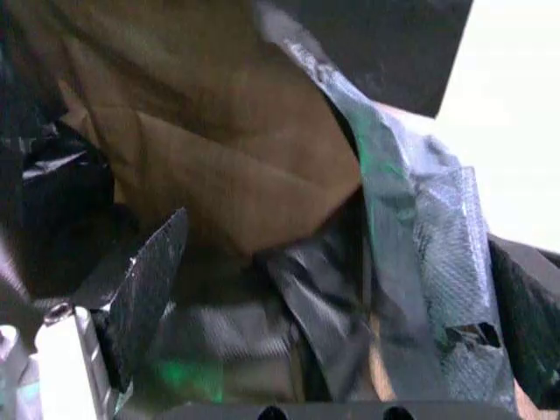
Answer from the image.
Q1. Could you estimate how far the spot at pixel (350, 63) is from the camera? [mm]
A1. It's 408 mm away.

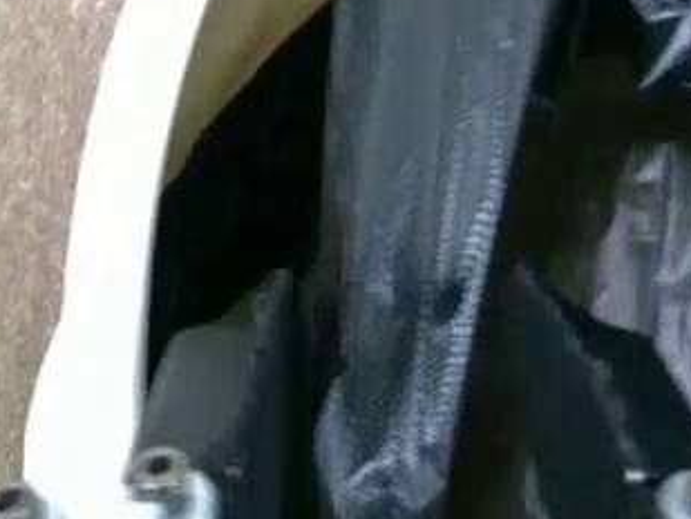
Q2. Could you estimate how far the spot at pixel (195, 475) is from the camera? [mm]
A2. It's 87 mm away.

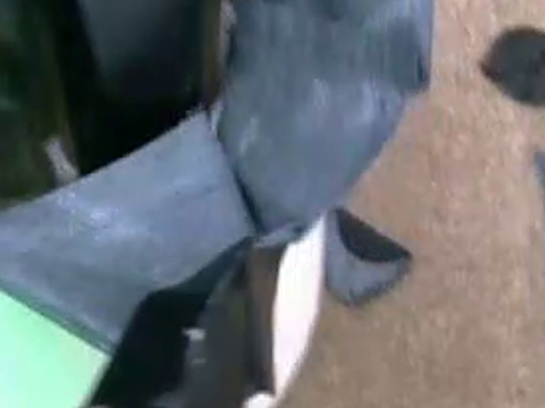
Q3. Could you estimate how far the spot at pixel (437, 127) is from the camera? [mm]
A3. It's 457 mm away.

